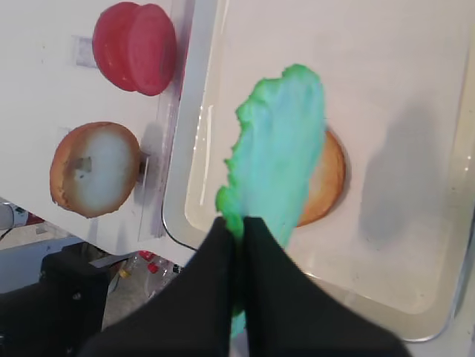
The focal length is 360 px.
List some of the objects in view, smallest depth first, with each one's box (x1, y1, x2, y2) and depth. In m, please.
1. beige plastic tray: [163, 0, 475, 341], 0.278 m
2. brown toy bread bun: [298, 131, 346, 226], 0.285 m
3. red toy tomato slice: [92, 2, 139, 91], 0.309 m
4. red toy tomato slice: [127, 4, 177, 96], 0.327 m
5. brown toy bread bun: [50, 122, 140, 218], 0.345 m

